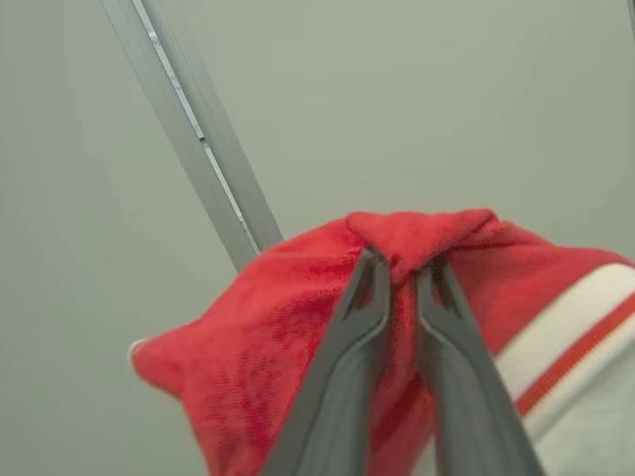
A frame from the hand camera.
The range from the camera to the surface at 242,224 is 60.2 centimeters.
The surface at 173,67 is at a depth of 56.7 centimeters.
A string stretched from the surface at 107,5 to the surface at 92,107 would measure 12.1 centimeters.
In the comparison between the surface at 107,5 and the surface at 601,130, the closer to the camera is the surface at 107,5.
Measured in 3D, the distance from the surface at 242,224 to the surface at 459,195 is 37.7 centimeters.
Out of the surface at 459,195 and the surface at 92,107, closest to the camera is the surface at 92,107.
